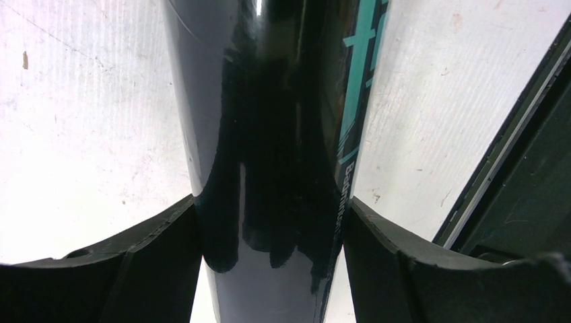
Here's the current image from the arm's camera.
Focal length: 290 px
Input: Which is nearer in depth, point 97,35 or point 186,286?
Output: Point 186,286
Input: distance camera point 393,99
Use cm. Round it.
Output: 21 centimeters
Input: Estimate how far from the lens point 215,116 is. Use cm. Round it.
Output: 8 centimeters
